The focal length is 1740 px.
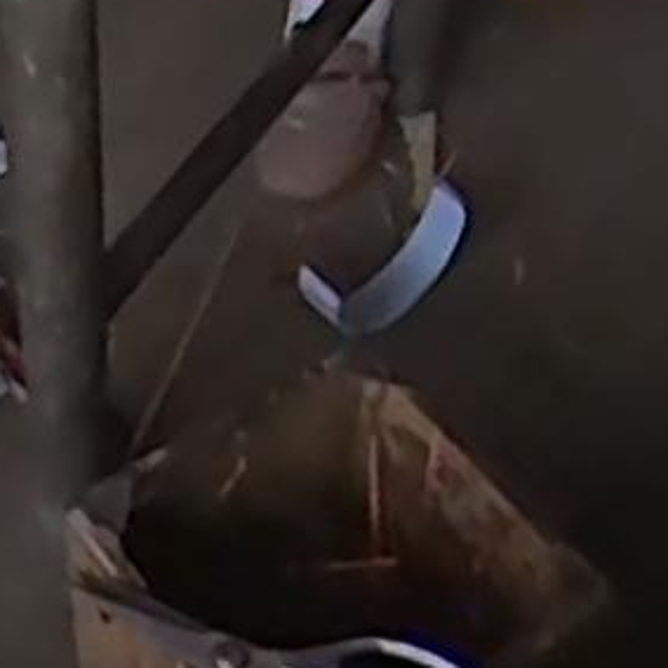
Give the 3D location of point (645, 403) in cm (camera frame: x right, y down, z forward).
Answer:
(20.6, 4.6, 119.1)

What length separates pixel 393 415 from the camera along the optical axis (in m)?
0.906

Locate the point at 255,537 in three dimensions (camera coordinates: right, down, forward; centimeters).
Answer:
(-4.1, 10.4, 89.8)

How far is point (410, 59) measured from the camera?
131.9 cm

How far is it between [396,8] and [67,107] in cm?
54.9

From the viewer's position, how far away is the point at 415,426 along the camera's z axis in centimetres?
89.7

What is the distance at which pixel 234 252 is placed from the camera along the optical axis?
4.177 ft

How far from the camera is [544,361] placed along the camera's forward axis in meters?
1.237

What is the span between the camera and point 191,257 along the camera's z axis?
126.1 cm

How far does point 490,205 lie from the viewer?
4.141 feet

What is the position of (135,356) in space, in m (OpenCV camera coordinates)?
(-0.143, 0.016, 1.252)

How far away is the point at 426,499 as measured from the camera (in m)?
0.919

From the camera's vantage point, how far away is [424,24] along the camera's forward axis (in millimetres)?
1295
